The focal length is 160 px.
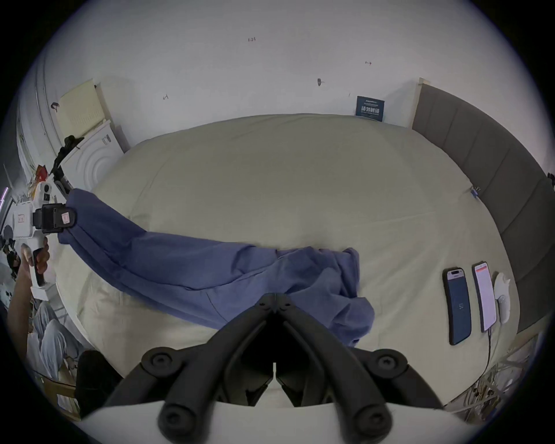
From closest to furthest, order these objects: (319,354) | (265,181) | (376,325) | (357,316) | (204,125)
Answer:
(319,354) → (357,316) → (376,325) → (265,181) → (204,125)

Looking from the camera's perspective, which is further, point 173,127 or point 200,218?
point 173,127

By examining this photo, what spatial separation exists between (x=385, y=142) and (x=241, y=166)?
20.91 inches

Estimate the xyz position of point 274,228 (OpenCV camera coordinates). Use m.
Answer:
(-0.005, 0.011, 0.298)

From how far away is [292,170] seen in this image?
40.3 centimetres

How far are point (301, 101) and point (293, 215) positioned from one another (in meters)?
0.807

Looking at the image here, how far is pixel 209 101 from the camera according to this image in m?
0.770

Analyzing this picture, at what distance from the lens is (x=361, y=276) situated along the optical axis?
229 millimetres

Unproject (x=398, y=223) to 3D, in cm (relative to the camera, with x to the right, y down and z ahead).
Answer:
(24.5, 0.1, 27.4)

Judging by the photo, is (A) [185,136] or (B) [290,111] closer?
(A) [185,136]

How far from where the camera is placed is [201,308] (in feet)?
0.635

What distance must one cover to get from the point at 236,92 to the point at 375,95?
2.639 feet

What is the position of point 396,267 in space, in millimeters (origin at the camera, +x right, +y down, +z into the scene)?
(203, 77, 225)

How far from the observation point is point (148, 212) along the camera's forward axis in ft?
1.189

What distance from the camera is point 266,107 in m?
0.801

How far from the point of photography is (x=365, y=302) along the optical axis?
0.148m

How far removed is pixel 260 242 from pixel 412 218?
1.058 feet

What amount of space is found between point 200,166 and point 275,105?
63.3 cm

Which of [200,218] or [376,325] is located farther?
[200,218]

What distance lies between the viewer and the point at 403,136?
535mm

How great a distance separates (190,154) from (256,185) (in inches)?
14.95

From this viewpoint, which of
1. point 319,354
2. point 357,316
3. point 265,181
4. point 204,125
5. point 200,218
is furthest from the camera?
point 204,125

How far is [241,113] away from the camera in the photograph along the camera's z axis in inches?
32.82
